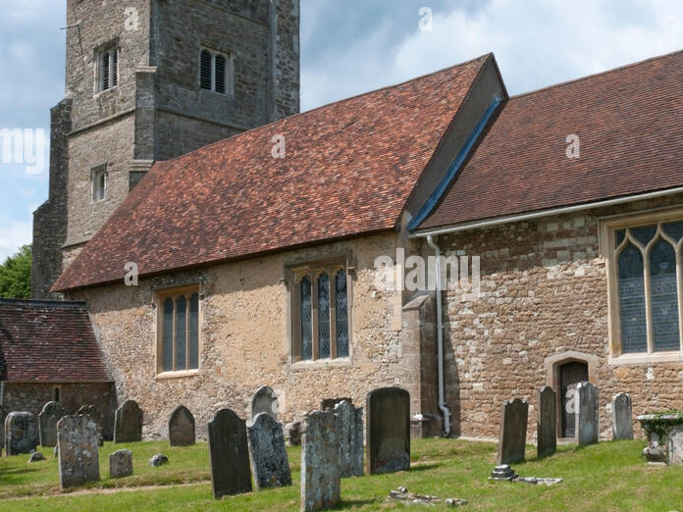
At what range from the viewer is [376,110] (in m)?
24.4

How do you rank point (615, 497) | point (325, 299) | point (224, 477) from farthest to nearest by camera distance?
point (325, 299) > point (224, 477) > point (615, 497)

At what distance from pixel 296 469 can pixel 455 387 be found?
5048 mm

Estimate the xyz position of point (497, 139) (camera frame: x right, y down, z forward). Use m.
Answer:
(3.64, -2.72, 21.36)

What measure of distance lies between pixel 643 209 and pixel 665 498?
25.0 ft

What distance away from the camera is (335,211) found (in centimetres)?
2098

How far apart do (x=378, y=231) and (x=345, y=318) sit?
2.18 metres

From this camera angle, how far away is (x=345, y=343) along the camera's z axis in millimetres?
20335

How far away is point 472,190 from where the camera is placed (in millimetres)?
19566

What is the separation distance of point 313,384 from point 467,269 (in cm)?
454

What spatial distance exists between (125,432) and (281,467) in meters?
11.9

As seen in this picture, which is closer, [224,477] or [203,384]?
[224,477]

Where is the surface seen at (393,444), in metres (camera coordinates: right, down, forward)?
(0.77, 2.83, 13.55)

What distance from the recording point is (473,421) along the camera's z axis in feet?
60.1

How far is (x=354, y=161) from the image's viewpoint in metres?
22.7

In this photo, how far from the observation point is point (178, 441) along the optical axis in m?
20.9

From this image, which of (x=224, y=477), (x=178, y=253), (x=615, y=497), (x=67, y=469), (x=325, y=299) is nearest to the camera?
(x=615, y=497)

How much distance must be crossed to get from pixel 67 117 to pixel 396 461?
2966 cm

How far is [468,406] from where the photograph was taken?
1841 centimetres

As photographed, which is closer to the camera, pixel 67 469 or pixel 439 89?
pixel 67 469

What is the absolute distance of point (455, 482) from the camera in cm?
1216

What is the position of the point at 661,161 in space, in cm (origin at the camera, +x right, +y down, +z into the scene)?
(588, -175, 1647)

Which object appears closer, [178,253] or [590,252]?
[590,252]
